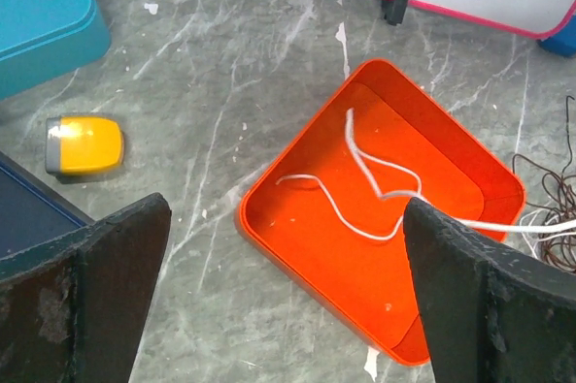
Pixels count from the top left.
If the gripper pulled the blue eraser @ (564,44) sideways toward itself, which way would the blue eraser @ (564,44) slide, left or right, from the camera's view?
Answer:
left
If a wipe transition reveals the image starting from the left edge, is the gripper revealed before or after the blue eraser @ (564,44)?
Answer:
before
